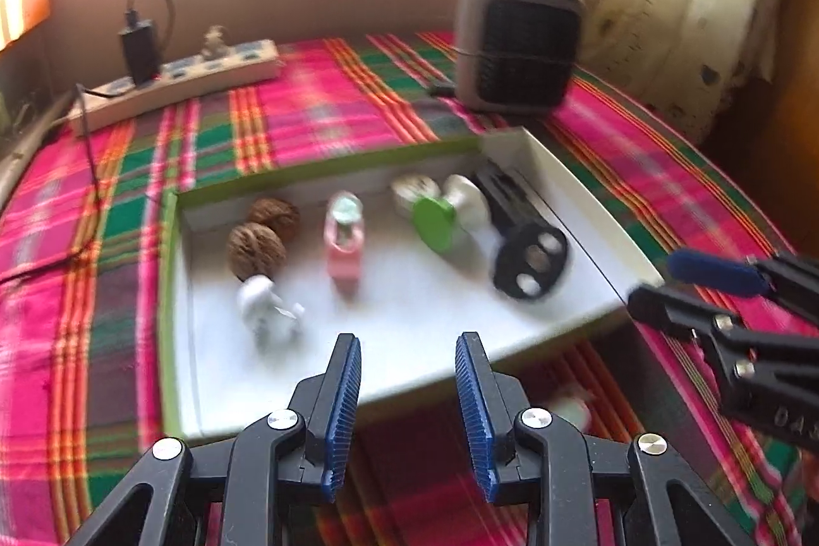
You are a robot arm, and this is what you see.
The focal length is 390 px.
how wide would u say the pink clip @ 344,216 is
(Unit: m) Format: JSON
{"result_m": 0.020}
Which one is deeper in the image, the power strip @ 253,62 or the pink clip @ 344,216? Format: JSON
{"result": "power strip"}
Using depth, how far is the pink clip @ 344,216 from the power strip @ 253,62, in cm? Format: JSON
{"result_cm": 26.6}
